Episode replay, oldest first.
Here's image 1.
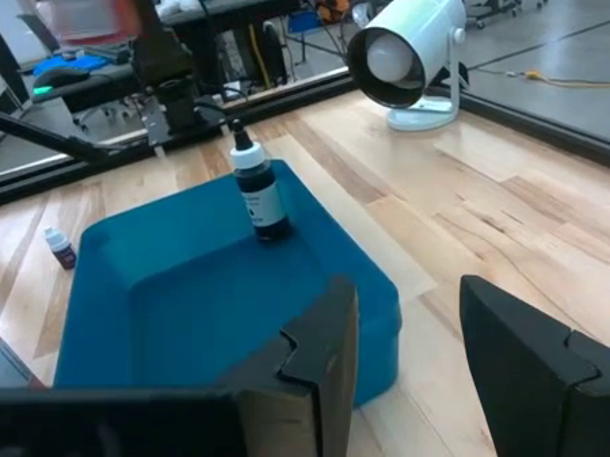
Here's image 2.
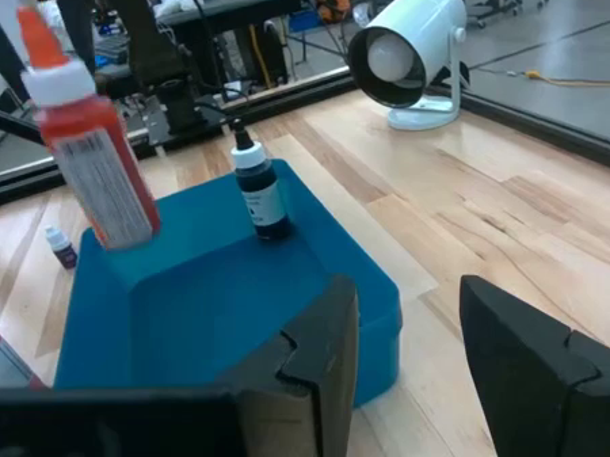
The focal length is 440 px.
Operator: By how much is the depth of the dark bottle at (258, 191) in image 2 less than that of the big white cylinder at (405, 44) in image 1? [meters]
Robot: 0.132
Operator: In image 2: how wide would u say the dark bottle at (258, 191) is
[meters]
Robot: 0.032
